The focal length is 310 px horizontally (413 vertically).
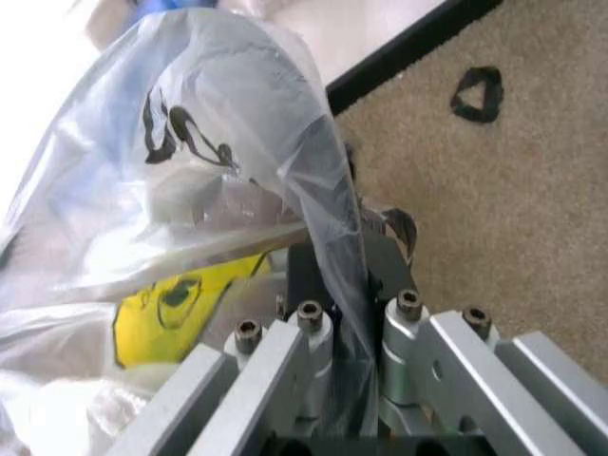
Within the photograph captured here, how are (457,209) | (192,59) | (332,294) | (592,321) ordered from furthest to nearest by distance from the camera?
(457,209), (592,321), (192,59), (332,294)

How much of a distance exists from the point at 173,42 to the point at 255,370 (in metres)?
0.11

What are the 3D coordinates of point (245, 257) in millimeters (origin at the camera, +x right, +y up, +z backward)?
(-24, -9, -134)

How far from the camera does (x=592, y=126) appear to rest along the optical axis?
0.34 m

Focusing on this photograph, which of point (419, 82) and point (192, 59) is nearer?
point (192, 59)

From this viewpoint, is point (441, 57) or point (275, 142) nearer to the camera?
point (275, 142)

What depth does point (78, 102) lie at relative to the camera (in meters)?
0.15

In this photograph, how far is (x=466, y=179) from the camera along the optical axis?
1.322 ft

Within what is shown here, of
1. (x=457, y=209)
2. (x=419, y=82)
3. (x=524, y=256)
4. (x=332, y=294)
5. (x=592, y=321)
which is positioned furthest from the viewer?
(x=419, y=82)

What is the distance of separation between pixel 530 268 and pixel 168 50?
0.39m

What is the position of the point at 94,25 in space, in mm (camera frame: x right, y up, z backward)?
(-210, 156, -311)

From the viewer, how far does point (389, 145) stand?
0.47 metres

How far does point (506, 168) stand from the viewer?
382 millimetres

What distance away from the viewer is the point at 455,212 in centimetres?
40.2

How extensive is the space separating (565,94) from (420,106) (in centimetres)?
16.7

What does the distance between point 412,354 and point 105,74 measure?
15.3 centimetres

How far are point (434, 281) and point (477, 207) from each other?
88 mm

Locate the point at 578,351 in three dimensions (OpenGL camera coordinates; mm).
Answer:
(272, -89, -301)

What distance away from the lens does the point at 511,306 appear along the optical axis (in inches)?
13.59

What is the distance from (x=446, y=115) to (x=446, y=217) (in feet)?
0.37

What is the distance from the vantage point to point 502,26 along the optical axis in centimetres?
41.8

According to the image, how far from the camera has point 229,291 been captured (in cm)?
12.9

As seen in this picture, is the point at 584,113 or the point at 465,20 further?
the point at 465,20
